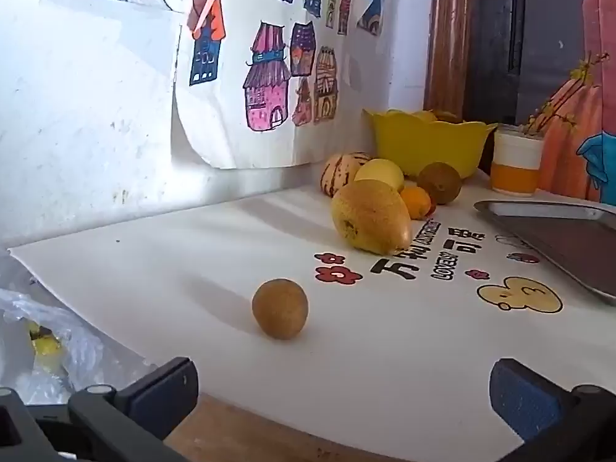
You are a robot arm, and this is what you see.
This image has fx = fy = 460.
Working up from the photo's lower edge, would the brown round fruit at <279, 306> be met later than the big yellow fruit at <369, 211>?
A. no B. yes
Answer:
A
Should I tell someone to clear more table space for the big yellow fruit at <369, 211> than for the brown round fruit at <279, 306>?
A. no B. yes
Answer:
B
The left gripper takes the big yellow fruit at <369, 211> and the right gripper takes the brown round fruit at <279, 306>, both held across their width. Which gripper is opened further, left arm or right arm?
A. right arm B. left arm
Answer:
B
